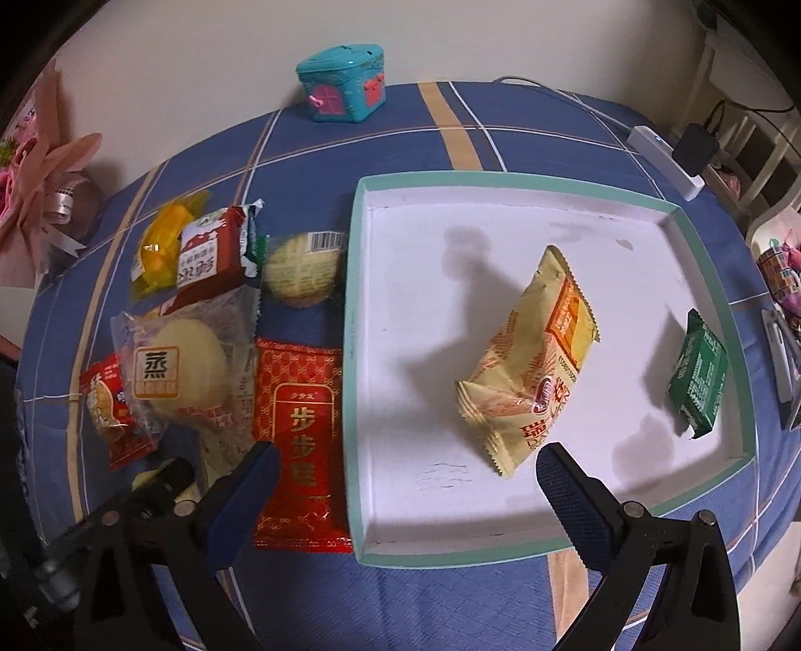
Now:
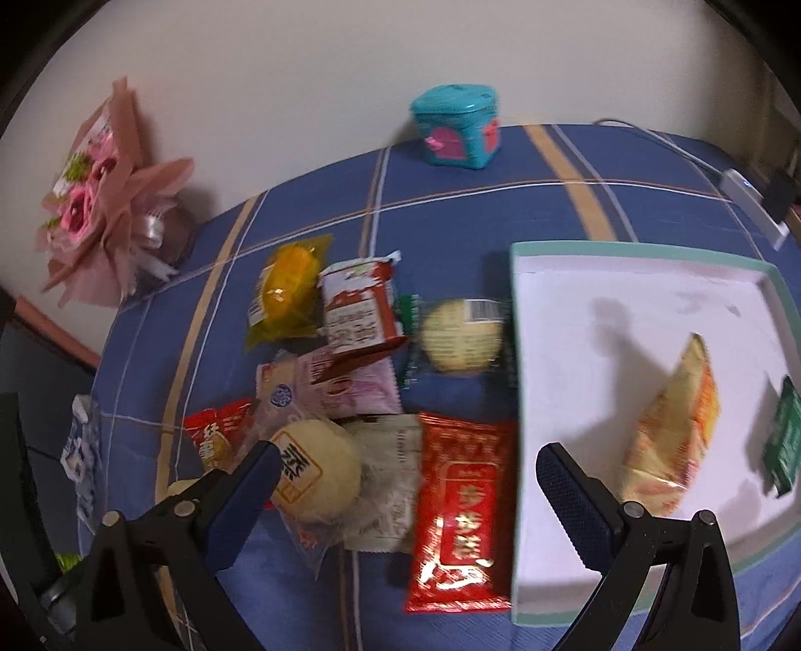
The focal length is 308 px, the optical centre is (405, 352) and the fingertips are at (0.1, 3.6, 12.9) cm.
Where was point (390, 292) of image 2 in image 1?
[243, 234]
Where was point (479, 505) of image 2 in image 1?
[311, 429]
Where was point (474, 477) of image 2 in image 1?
[306, 399]
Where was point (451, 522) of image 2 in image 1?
[284, 446]
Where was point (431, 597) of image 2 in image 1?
[273, 528]
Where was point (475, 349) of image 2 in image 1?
[311, 276]
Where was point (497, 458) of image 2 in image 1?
[329, 381]
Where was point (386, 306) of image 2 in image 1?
[229, 244]
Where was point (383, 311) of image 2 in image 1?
[221, 247]
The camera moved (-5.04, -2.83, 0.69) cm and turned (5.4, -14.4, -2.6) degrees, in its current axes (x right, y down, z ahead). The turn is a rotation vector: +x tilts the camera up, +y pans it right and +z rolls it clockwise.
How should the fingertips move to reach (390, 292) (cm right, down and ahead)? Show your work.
Match in image 1: (243, 234)
Lens distortion: too large to triangulate
Estimated depth: about 18.7 cm
Right of the camera = (x - centre x) * depth / focal length = (390 - 405) * 18.7 / 308 = -0.9 cm
Down from the camera = (y - centre y) * depth / focal length = (292 - 352) * 18.7 / 308 = -3.6 cm
Offset = (right, down, depth) - fingertips = (-0.9, -3.6, 18.7) - (0.1, 3.6, 12.9) = (-1.0, -7.2, 5.8) cm
Between the fingers? no
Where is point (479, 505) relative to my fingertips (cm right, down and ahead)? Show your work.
Match in image 1: (311, 429)
Lens distortion: too large to triangulate
Estimated depth: about 14.5 cm
Right of the camera: about 3.9 cm
Down from the camera: about 8.1 cm
Offset = (right, down, depth) - fingertips = (3.9, 8.1, 14.5) - (0.1, 3.6, 12.9) = (3.8, 4.5, 1.6) cm
Between the fingers? no
